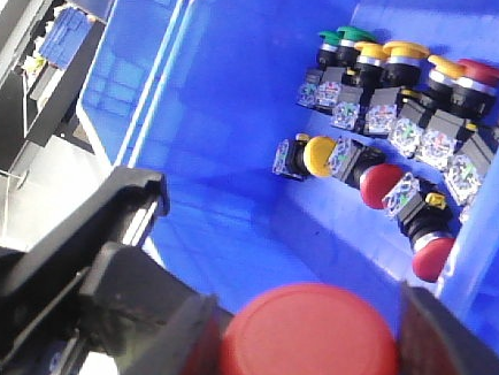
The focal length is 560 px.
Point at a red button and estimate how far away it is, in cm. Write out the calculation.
Pixel: (309, 356)
Edges: (220, 361), (397, 361)
Size in pixels = 397 - 220 = 177 px
Actual size ≈ 3.4 cm
Distance = focal length · actual size / size in pixels = 560 · 3.4 / 177 = 10.8 cm
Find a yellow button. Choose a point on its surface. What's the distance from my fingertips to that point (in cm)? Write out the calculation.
Where the fingertips would meet: pixel (309, 333), depth ≈ 11.7 cm
Yellow button: pixel (317, 151), depth ≈ 49.2 cm
Ahead = object depth - fingertip depth = 49.2 - 11.7 = 37.5 cm
Right of the fingertips ≈ 1.0 cm
Down from the fingertips ≈ -5.7 cm
Straight-line distance = √(ahead² + right² + down²) = √(37.5² + 1.0² + (-5.7)²) = 37.9 cm
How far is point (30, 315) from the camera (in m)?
0.149
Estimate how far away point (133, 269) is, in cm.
15.2
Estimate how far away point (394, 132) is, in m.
0.418
